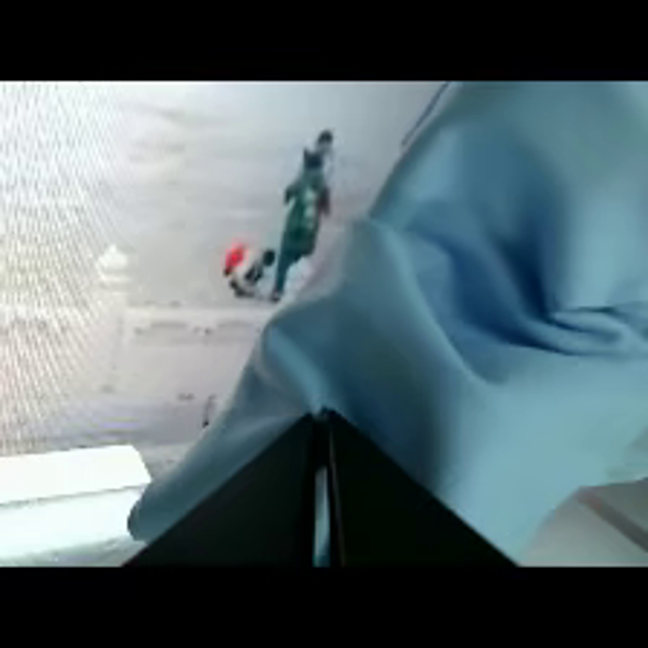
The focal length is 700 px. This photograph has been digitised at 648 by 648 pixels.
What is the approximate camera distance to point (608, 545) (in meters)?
0.413
